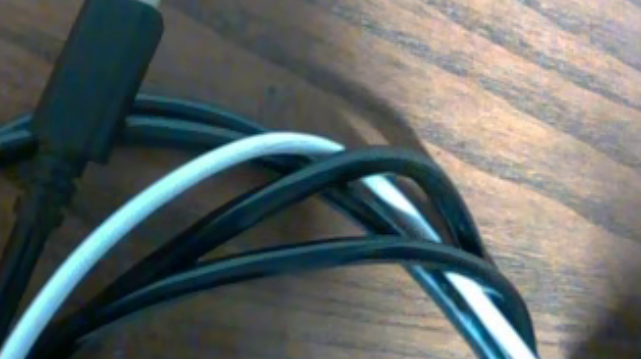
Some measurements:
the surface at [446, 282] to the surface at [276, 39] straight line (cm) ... 5.2
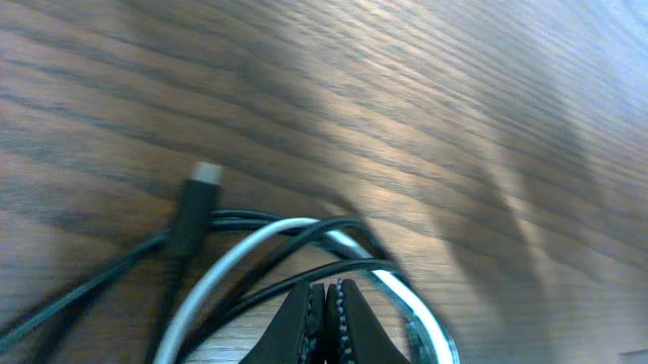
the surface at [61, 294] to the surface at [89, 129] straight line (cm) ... 4.9
